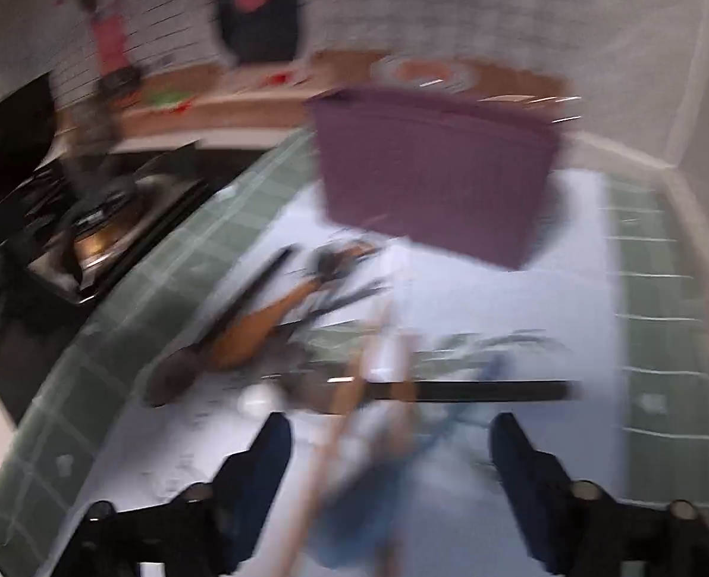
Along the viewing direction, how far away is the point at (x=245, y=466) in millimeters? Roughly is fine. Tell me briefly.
Roughly 82 mm from the viewpoint.

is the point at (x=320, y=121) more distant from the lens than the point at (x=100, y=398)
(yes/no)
Yes.

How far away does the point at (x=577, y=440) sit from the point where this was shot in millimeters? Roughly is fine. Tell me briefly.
Somewhere near 166 mm.

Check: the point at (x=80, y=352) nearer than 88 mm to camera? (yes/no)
No.

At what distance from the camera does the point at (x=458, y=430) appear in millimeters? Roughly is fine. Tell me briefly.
About 182 mm.

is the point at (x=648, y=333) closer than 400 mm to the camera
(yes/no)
Yes.

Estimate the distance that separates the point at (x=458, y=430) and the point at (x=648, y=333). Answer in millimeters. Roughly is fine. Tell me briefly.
That's roughly 166 mm.

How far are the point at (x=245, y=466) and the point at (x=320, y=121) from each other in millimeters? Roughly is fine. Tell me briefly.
Estimated: 237 mm.

